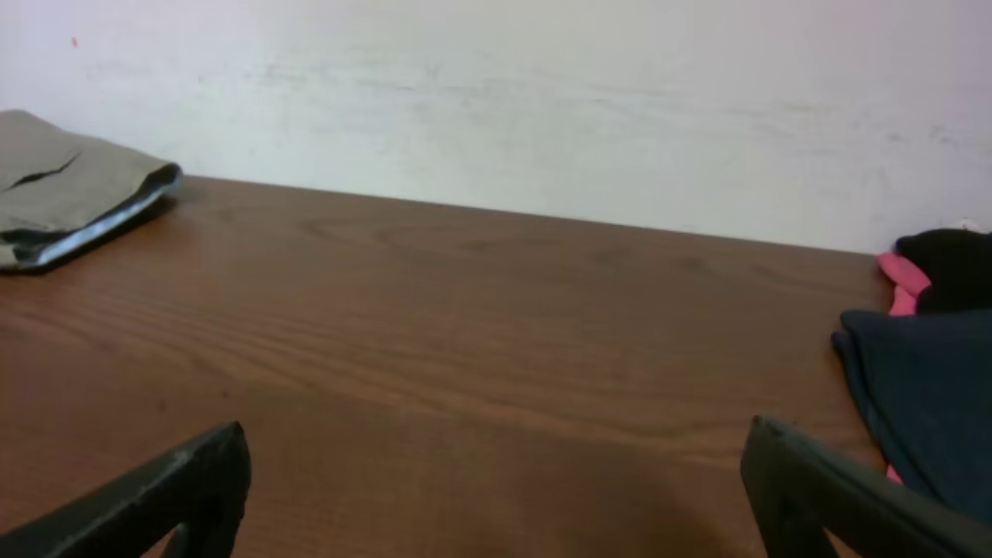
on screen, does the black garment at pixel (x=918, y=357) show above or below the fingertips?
above
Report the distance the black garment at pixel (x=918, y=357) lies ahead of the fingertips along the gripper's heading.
25 cm
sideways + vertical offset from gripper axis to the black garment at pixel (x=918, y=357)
32 cm right, 14 cm down
